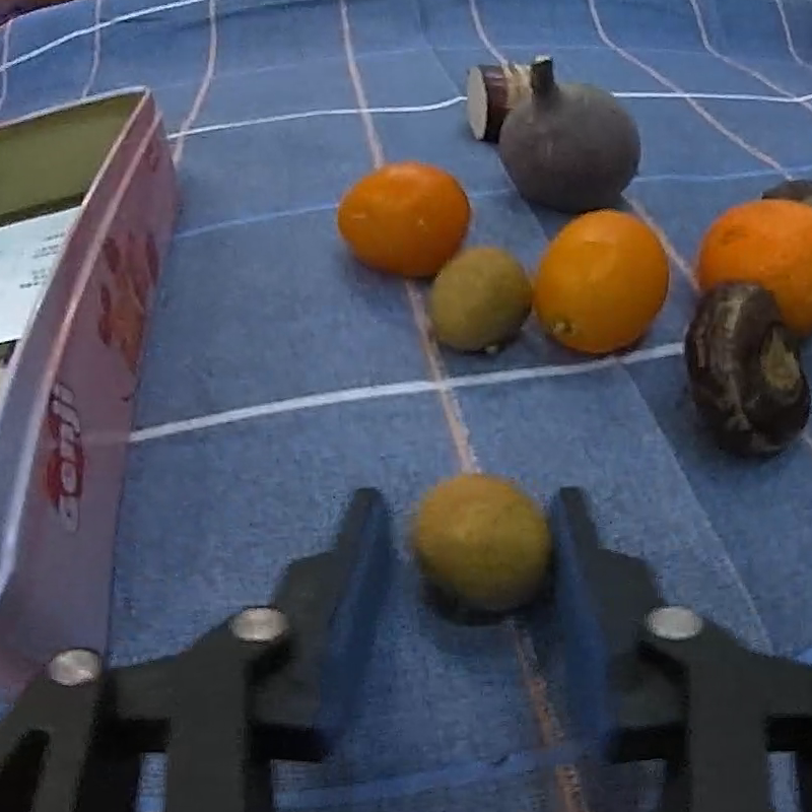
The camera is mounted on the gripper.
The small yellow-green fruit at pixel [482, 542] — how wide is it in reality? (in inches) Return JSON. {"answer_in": 1.0}
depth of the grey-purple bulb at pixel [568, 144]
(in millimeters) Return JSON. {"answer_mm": 192}
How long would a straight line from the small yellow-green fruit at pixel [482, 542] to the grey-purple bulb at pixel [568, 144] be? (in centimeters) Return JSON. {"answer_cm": 13.8}
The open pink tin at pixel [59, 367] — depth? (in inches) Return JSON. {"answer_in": 4.2}
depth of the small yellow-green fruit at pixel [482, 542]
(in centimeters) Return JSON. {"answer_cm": 10.1}
